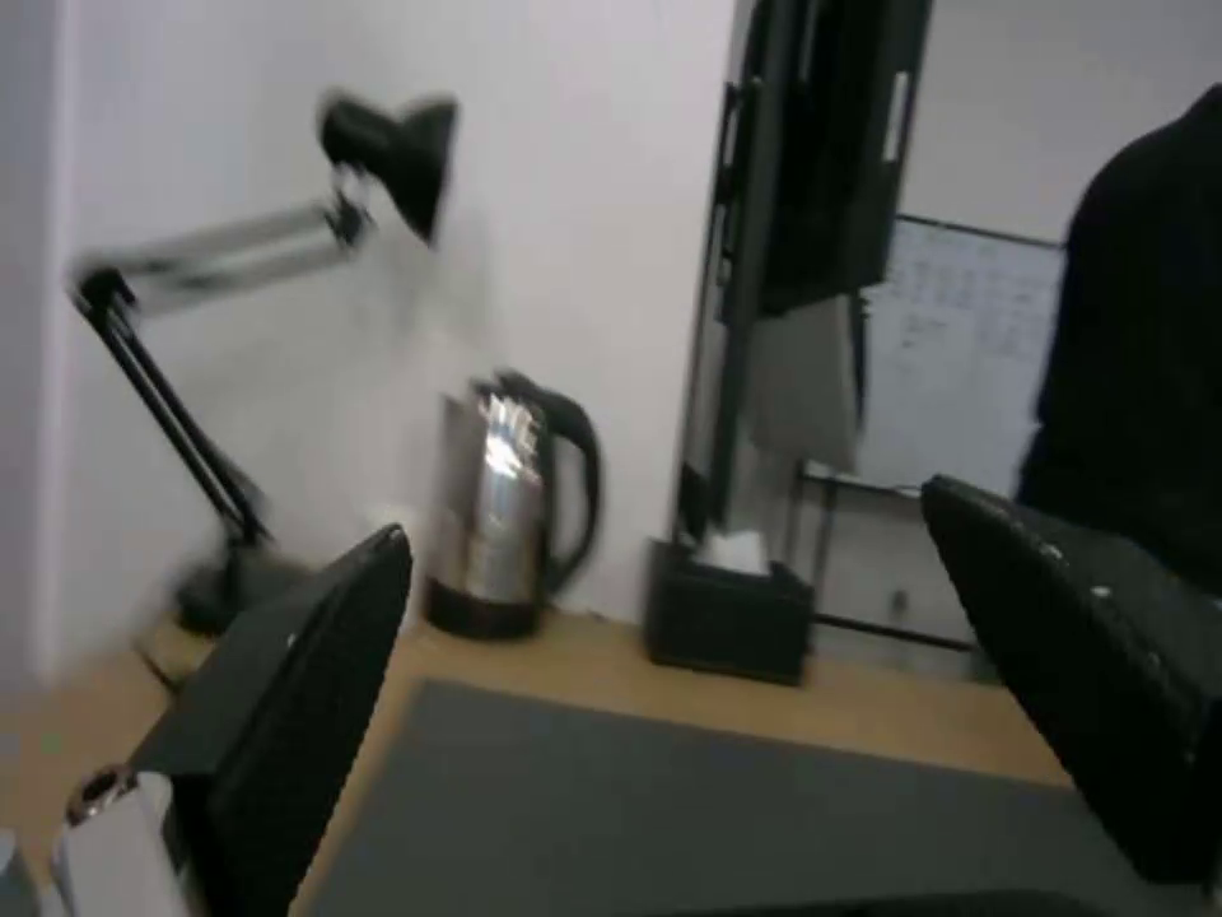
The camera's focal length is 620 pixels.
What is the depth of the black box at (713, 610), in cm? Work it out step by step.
Real span ≈ 20.0 cm
Edge pixels: (646, 600), (809, 626)
Span in pixels = √((809 - 646)² + (626 - 600)²) = 165 px
Distance = focal length · real span / span in pixels = 620 · 20.0 / 165 = 75.2 cm
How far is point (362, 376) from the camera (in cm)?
87.2
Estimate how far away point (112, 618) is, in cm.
85.4
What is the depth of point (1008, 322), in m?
2.565
